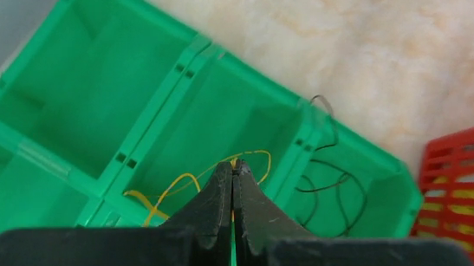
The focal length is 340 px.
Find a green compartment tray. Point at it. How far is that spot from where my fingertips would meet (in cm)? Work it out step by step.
Where the fingertips would meet: pixel (233, 170), depth ≈ 14.9 cm
Green compartment tray: pixel (85, 87), depth ≈ 35.0 cm
Ahead = object depth − fingertip depth = 35.0 − 14.9 = 20.1 cm
Right of the fingertips ≈ -15.3 cm
Down from the fingertips ≈ -6.0 cm
Distance = √(ahead² + right² + down²) = √(20.1² + (-15.3)² + (-6.0)²) = 26.0 cm
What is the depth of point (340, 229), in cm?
36.6
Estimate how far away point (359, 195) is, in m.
0.374
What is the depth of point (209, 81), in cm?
36.7
